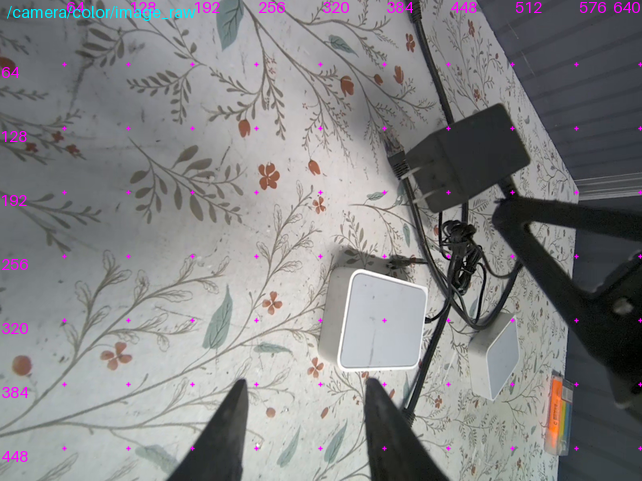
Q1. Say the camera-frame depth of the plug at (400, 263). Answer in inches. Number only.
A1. 10.5

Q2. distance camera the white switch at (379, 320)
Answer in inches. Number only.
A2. 8.5

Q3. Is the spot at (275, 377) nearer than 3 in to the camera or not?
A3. no

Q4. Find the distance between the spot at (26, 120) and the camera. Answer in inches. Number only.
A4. 4.2

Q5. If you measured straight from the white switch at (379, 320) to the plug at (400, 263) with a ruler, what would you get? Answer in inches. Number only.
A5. 2.8

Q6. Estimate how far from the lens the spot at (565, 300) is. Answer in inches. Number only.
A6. 5.5

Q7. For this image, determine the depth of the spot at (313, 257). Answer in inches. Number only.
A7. 8.0

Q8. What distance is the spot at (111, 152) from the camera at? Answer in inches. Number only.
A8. 4.9

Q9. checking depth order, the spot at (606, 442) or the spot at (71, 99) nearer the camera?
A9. spot at (71, 99)

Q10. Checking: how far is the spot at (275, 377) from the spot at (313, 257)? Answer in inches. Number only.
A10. 3.2

